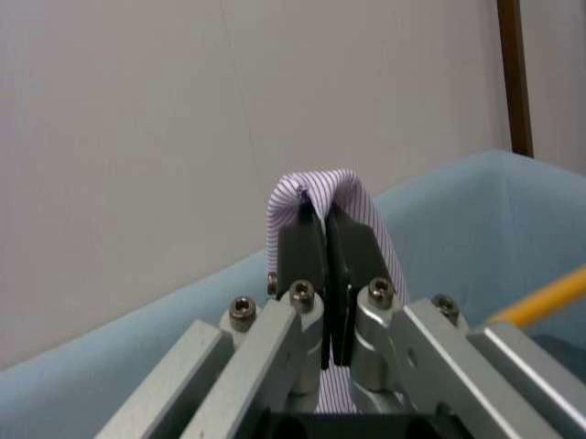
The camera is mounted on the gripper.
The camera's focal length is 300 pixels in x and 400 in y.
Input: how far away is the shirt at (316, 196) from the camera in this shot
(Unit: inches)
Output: The camera is 5.4 inches from the shirt at (316, 196).
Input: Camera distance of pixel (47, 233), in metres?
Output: 0.530 metres.
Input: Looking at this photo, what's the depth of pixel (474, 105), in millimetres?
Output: Around 791 millimetres.
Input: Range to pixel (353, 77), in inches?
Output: Depth: 27.3 inches.
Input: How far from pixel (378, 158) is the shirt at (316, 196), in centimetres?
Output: About 62.9 centimetres.
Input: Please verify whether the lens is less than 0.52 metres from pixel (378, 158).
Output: Nope
